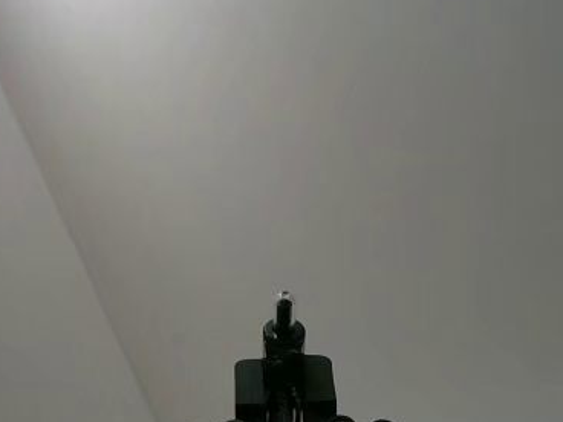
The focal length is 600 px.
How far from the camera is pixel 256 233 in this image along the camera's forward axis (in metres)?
0.650

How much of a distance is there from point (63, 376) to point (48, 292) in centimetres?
11.4

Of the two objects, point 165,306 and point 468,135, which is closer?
point 468,135

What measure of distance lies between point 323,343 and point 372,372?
0.060 meters

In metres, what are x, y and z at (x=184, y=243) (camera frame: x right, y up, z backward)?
(-0.118, -0.040, -0.729)

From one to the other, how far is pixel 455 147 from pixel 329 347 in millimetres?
273

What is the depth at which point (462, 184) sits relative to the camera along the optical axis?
19.15 inches

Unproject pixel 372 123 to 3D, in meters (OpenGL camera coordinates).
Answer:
(0.077, 0.075, -0.514)

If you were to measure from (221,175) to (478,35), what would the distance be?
1.021 feet

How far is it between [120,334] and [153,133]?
1.159ft

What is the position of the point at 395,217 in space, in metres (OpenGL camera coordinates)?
(0.101, -0.006, -0.536)

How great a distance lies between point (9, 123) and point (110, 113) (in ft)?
0.595

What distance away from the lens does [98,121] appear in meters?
0.725

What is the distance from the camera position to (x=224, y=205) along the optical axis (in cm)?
66.3

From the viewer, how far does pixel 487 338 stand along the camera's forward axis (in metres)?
0.531

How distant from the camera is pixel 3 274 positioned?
75.5cm

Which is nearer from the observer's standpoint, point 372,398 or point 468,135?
point 468,135

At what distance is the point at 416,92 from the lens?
480 millimetres

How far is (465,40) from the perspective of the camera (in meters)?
0.441

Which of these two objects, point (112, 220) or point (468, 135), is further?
point (112, 220)

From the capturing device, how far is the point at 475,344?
54.2 cm

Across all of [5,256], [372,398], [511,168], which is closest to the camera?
[511,168]

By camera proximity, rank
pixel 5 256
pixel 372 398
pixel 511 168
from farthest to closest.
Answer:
pixel 5 256, pixel 372 398, pixel 511 168
